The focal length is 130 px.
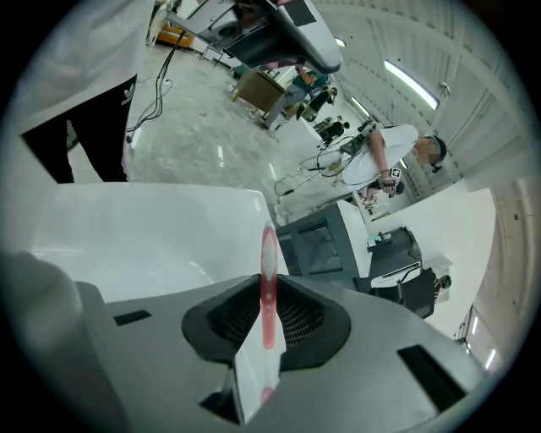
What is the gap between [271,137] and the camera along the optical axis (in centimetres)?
221.9

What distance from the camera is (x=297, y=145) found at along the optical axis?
2649 mm

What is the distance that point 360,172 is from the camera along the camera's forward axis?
77.2cm

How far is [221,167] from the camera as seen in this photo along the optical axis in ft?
3.801

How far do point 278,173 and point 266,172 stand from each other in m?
0.259

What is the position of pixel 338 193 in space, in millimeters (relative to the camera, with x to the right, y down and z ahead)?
(520, -159, 902)

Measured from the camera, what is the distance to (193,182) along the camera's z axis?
0.906 meters

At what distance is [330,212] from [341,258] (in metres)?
0.248

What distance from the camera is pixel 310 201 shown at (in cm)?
103.5

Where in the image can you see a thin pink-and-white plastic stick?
[267,279]

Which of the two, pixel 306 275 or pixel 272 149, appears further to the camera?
pixel 272 149

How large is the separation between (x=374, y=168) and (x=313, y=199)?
514 mm

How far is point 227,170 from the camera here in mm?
1195

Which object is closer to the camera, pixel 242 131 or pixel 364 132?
pixel 364 132

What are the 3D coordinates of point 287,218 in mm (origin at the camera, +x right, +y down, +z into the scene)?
(179, 48, 1316)

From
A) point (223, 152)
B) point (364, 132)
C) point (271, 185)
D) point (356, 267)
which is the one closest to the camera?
point (356, 267)

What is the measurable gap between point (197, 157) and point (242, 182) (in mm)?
489

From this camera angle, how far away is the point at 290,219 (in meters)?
1.308
